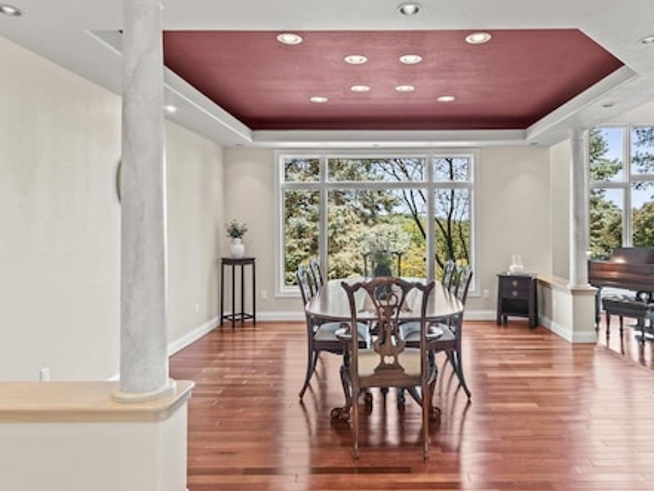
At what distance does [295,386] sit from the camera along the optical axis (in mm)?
4611

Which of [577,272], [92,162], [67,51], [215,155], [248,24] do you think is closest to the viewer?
[248,24]

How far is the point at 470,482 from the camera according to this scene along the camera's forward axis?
110 inches

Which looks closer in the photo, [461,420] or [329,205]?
[461,420]

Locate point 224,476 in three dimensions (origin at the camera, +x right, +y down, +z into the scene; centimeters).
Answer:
(-56, 129, 304)

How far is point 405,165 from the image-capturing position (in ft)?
25.0

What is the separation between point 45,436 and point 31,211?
1.78 meters

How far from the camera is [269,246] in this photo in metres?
7.69

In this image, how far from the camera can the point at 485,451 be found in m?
3.16

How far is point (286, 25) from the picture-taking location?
3.02 m

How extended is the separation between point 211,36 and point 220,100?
2034mm

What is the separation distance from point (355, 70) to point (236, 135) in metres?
2.50

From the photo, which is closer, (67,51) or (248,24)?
(248,24)

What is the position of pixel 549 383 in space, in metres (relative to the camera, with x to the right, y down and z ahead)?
(1.96, 1.22, 4.42)

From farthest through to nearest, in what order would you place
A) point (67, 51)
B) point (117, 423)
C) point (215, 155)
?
point (215, 155)
point (67, 51)
point (117, 423)

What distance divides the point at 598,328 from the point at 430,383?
3.89 m

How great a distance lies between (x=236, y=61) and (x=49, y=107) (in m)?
1.42

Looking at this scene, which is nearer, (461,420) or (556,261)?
(461,420)

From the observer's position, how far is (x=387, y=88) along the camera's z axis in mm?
5206

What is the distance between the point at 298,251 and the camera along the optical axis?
307 inches

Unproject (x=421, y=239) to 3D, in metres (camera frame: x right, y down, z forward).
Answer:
(1.43, -0.09, 7.62)

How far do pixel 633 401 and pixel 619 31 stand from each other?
9.19 feet

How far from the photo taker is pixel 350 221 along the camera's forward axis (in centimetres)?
775
